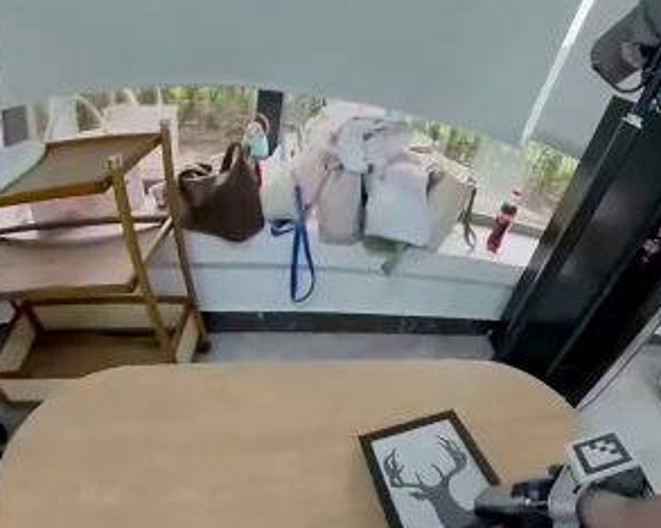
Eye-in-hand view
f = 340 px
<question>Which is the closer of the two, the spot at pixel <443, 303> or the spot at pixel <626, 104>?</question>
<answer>The spot at pixel <626, 104>.</answer>
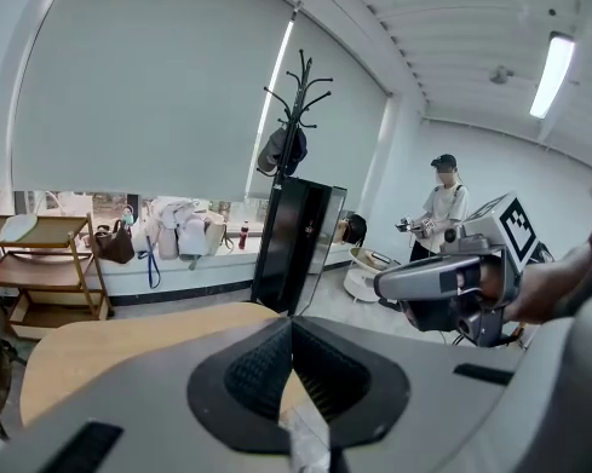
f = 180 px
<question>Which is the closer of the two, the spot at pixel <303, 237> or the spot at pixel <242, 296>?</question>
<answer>The spot at pixel <303, 237>.</answer>
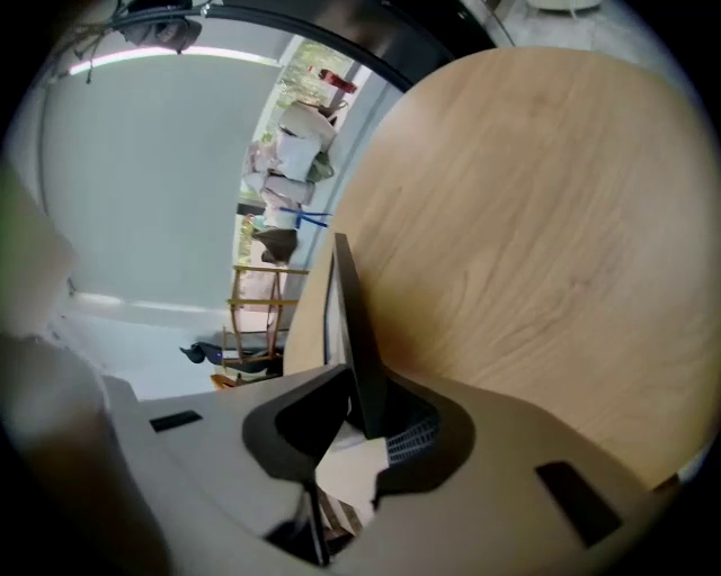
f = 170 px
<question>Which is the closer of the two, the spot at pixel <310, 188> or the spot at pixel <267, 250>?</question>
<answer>The spot at pixel <310, 188>.</answer>
